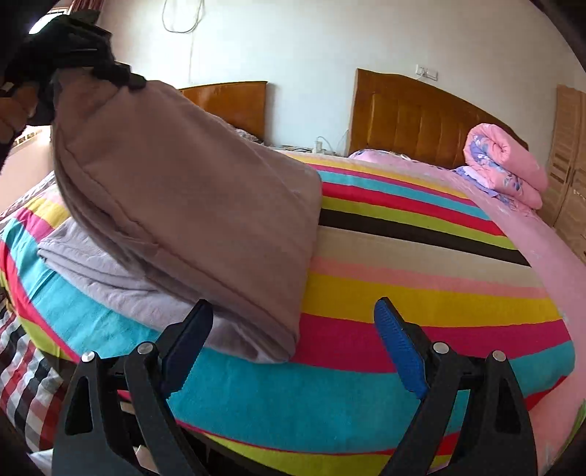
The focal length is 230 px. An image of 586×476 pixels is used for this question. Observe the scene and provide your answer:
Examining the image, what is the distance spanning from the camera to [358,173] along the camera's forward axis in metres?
0.459

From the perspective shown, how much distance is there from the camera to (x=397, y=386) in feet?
0.381

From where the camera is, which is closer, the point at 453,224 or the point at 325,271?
the point at 325,271

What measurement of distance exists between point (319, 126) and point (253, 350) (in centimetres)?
165.8

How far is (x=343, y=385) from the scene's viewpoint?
0.391 feet

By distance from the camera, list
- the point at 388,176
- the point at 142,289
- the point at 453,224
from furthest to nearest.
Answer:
the point at 388,176 > the point at 453,224 > the point at 142,289

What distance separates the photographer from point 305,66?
48.60 inches

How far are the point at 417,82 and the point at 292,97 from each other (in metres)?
0.925

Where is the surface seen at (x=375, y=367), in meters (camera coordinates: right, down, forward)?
(0.054, 0.084, 0.129)

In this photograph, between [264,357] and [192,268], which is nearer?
[192,268]

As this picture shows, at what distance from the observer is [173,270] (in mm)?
96

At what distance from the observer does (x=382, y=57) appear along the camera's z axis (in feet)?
3.647

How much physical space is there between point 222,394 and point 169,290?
0.228ft

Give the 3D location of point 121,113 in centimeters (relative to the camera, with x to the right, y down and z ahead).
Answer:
(-13.2, -9.8, 11.2)

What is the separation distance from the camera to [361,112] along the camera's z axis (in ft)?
4.237

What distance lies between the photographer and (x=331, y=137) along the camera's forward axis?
1530 millimetres

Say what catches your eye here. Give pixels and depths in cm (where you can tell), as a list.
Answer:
- lilac pants (190,205)
- bed (421,286): 19.7 cm

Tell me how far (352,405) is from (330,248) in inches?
6.20
